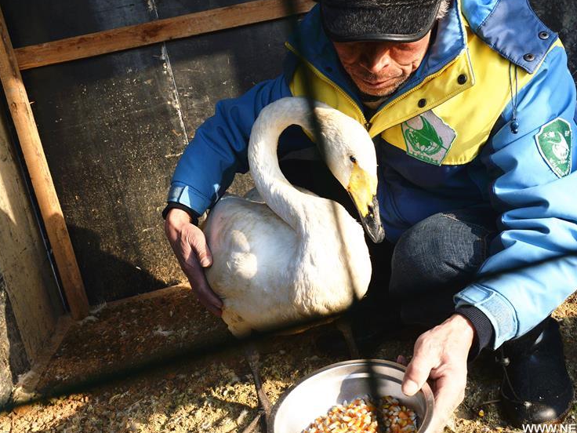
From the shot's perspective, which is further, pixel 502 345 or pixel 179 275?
pixel 179 275

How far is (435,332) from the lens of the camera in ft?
4.24

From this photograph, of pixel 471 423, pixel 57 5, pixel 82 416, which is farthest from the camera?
pixel 57 5

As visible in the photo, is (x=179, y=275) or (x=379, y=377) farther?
(x=179, y=275)

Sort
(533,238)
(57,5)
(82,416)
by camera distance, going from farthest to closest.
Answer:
(57,5)
(82,416)
(533,238)

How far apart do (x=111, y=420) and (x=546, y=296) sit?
154 cm

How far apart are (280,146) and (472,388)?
1.08 meters

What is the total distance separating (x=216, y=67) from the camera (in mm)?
2899

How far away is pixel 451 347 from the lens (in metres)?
1.29

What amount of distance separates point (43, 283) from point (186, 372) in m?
0.98

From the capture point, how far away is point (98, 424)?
212 cm

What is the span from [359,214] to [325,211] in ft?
0.37

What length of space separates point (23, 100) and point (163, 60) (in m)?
0.66

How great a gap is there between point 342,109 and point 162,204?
4.75 feet

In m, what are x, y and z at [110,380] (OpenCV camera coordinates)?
(-0.33, 0.30, 1.09)

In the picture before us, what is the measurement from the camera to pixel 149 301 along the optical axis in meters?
3.06

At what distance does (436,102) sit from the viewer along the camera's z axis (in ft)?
5.48

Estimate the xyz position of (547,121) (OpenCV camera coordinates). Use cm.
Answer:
(69, -25, 157)

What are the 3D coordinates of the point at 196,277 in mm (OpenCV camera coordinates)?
(-313, 206, 2004)

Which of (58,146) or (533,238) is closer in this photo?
(533,238)

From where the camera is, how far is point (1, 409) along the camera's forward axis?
103 cm

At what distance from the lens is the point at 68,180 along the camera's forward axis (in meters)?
2.95

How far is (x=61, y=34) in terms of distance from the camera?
2.74 metres
